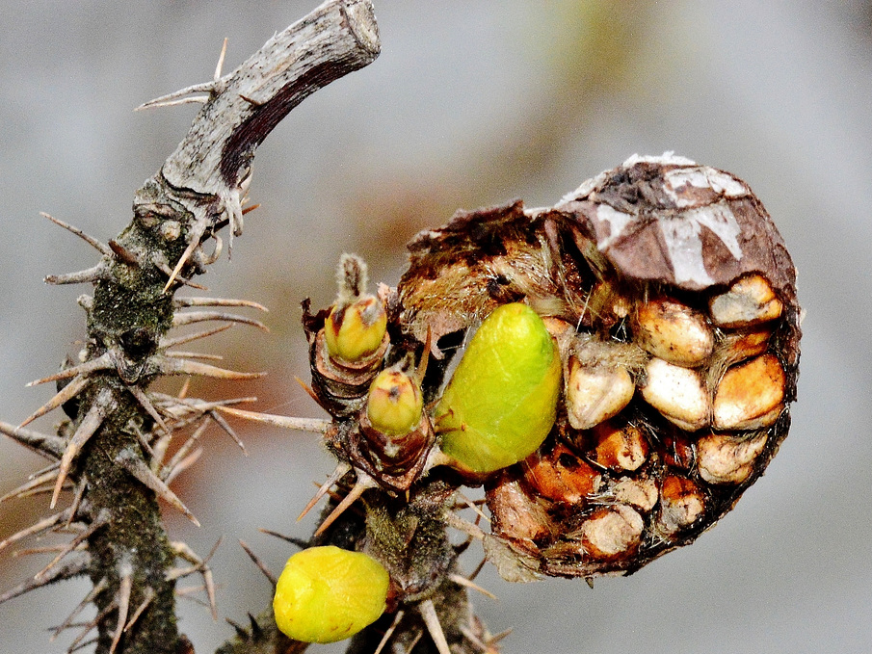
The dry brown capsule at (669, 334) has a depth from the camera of 6.5 centimeters.
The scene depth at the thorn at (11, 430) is 8.1 centimeters.
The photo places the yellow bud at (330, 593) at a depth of 7.0 centimeters.
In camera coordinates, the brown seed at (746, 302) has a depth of 6.4 centimeters.
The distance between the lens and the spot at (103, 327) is 7.7 centimeters.
